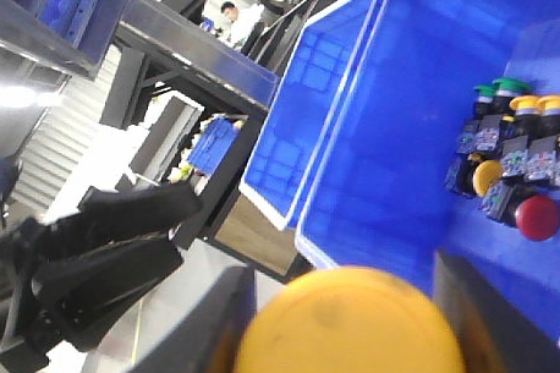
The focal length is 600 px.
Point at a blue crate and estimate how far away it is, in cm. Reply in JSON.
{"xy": [286, 154], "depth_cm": 110.9}
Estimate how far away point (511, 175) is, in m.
0.55
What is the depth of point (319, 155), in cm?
68.2
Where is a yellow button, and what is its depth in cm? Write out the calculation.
Location: (350, 362)
Opposite edges: (237, 358), (461, 358)
Apparent size = 461 - 237 = 224 px
Real size: about 3.4 cm
Distance = focal length * real size / apparent size = 600 * 3.4 / 224 = 9.1 cm
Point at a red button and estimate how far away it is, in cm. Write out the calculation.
Location: (537, 217)
Opposite edges: (526, 199), (551, 236)
Apparent size = sqrt((551 - 526)^2 + (236 - 199)^2) = 45 px
Real size: about 3.5 cm
Distance = focal length * real size / apparent size = 600 * 3.5 / 45 = 46.7 cm
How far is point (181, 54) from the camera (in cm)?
111.3
